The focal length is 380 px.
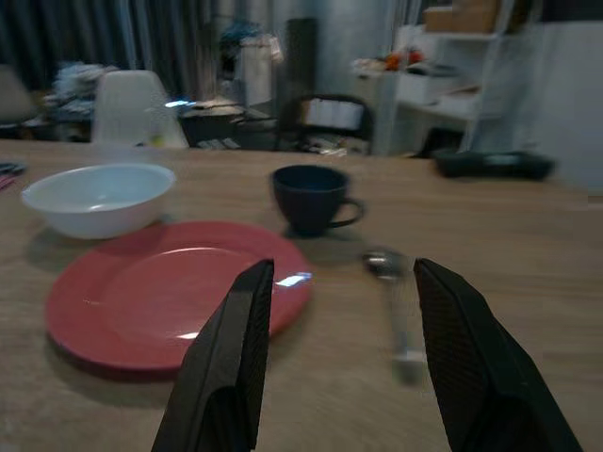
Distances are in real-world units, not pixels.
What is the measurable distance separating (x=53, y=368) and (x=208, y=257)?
0.519 feet

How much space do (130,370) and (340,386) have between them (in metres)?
0.14

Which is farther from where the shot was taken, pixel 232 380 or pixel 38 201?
pixel 38 201

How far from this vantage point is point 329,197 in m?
0.39

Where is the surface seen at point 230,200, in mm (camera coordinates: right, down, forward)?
(-98, -35, 538)

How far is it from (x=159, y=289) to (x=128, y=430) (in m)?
0.14

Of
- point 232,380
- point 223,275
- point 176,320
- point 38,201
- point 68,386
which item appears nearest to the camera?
point 232,380

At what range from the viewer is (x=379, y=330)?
0.30m

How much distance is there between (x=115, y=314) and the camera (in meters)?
0.31

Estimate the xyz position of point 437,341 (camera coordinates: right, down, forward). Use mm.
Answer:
(32, 27, 90)

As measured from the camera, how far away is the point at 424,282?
0.10 m

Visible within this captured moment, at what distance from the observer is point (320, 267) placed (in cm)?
38.4

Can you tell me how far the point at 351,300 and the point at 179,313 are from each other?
14.5 cm

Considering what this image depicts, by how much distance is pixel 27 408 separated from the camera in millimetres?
233

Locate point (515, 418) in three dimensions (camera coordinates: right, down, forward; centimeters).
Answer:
(3.6, 3.2, 6.5)

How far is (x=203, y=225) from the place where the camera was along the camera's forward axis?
41.8 centimetres

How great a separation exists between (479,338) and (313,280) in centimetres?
29.3

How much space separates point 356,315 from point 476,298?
9.52 inches

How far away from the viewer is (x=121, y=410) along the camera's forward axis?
0.765 ft

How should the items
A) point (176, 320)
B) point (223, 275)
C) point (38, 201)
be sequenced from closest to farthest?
point (176, 320)
point (223, 275)
point (38, 201)

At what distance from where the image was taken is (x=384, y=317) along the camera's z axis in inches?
12.51

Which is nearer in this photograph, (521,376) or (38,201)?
(521,376)
